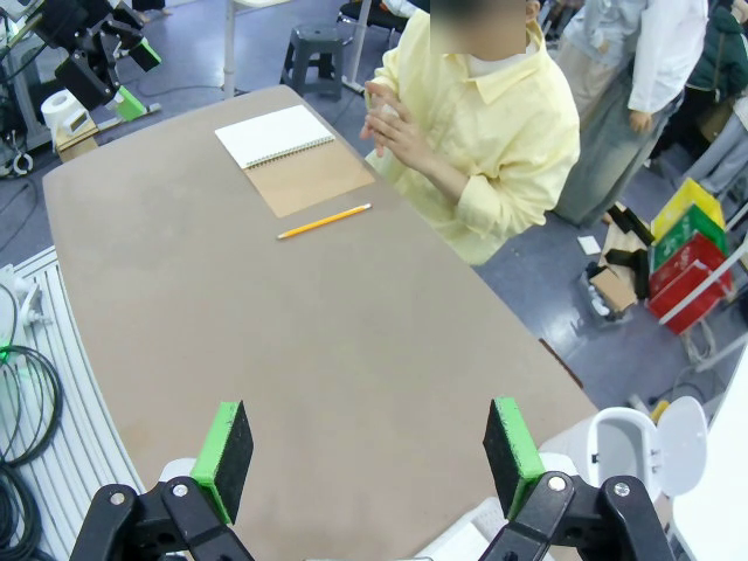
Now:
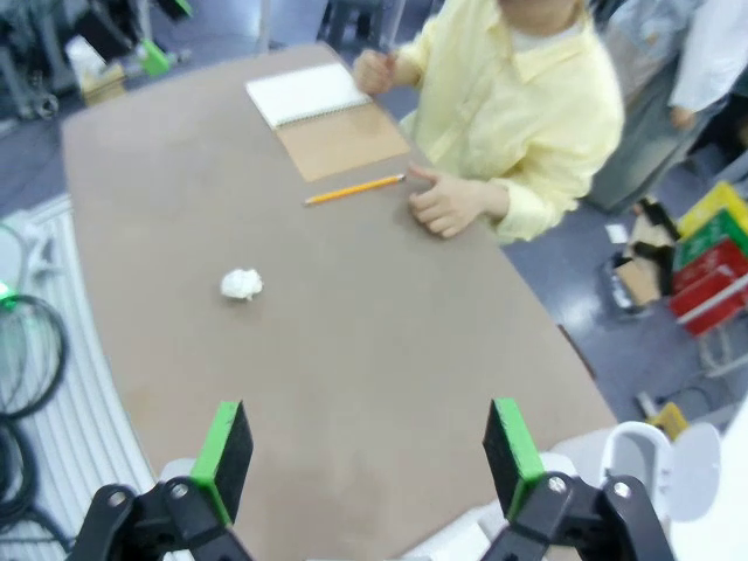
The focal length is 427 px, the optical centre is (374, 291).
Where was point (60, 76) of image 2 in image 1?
[33, 134]
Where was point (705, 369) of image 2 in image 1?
[693, 364]
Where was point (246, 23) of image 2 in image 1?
[210, 75]
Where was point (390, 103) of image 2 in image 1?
[353, 140]
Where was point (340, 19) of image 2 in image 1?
[302, 61]
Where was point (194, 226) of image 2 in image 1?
[176, 266]
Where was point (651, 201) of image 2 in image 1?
[621, 208]
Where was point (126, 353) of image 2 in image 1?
[119, 390]
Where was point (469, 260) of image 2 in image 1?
[439, 277]
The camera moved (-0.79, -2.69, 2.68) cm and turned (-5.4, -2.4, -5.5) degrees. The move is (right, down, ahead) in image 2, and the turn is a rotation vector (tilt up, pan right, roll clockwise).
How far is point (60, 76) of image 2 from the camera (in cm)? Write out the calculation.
Same point in image 1: (33, 134)
Lens distortion: too large to triangulate
Depth ≈ 156.9 cm
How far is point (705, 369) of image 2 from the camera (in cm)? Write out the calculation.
Same point in image 1: (693, 364)
Lens distortion: too large to triangulate
Depth ≈ 177.7 cm
